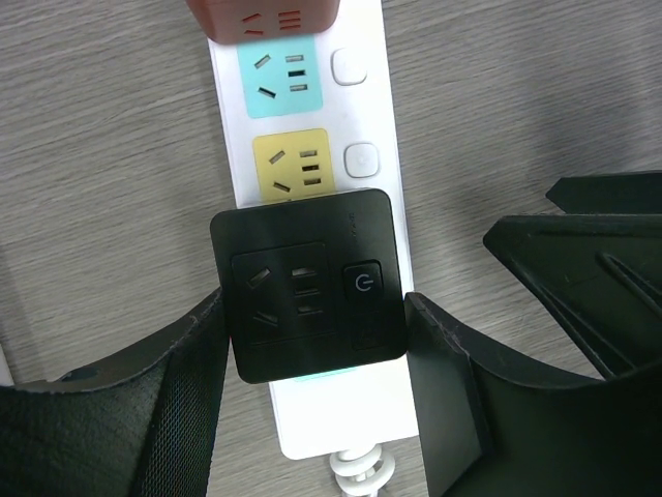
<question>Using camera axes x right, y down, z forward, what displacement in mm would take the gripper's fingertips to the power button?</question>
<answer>[14, -6, -15]</answer>
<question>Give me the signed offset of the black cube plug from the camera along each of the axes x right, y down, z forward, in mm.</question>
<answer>[-8, 7, 132]</answer>
